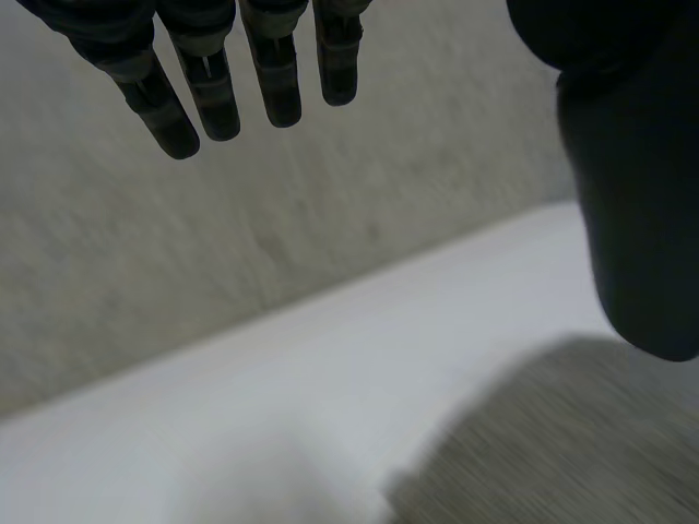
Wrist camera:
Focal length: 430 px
Checking: how far is the surface at column 327, row 333 from the surface at column 212, row 239?
~0.234 m

is the camera less than 0.9 m away from the surface at column 297, row 355
yes

What is the depth value of the surface at column 155, row 173?
~0.591 m

Depth to the surface at column 327, row 333, please.
~0.539 m

What's the depth of the surface at column 230, row 199 in this frame?
~0.640 m

Which has the larger depth value, the surface at column 429, row 371 or the surface at column 81, row 181?
the surface at column 81, row 181

Along the viewing direction, how far away is the surface at column 212, row 239?
~0.633 m

